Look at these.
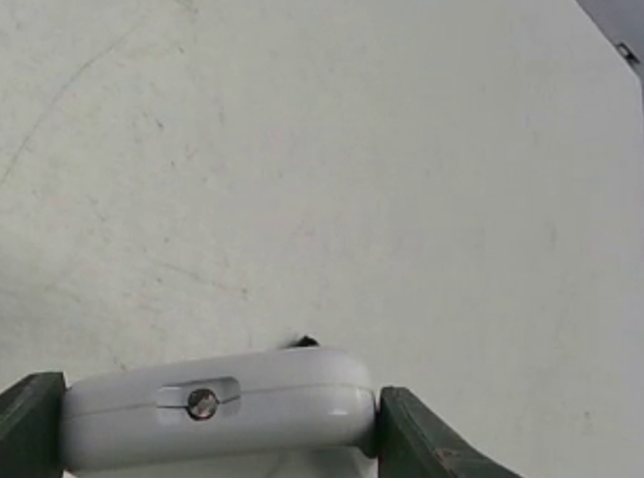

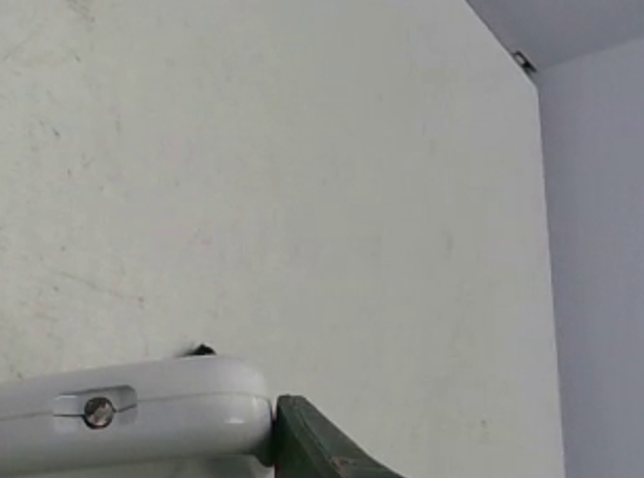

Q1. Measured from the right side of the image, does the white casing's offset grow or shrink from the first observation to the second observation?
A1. grow

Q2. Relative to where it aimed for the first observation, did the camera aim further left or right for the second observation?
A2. right

